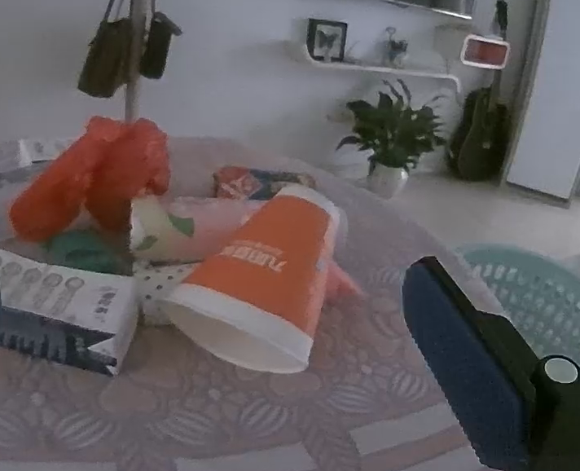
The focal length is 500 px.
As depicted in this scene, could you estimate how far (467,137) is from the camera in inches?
105.88

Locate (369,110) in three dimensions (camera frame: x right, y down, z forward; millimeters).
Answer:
(369, -552, 2211)

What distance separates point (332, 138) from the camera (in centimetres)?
235.1

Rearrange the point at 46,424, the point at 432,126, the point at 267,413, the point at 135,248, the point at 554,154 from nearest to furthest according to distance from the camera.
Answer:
the point at 46,424
the point at 267,413
the point at 135,248
the point at 432,126
the point at 554,154

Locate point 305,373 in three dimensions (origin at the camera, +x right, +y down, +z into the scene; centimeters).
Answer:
(1.3, 9.6, 34.0)

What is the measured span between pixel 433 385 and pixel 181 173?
0.367m

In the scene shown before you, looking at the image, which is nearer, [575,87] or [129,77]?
[129,77]

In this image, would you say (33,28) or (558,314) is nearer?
(558,314)

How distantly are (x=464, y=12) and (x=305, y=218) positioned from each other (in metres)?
2.422

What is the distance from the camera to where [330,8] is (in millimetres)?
2001

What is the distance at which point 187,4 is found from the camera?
1.726m

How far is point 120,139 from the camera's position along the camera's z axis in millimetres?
374

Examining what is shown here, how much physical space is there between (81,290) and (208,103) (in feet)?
5.865

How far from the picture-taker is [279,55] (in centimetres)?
200.9

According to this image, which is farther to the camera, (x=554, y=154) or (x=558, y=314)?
(x=554, y=154)

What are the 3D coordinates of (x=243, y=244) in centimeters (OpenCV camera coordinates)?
(-3.0, 0.6, 33.5)

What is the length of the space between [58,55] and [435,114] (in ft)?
6.276

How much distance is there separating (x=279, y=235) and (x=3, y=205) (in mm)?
282

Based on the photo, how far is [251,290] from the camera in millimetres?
303

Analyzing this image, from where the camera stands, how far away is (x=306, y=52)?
201.0 centimetres

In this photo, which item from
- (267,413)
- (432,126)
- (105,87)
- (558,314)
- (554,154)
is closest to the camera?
(267,413)

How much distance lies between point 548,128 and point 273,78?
168.1 centimetres

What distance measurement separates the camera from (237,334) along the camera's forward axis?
1.081ft
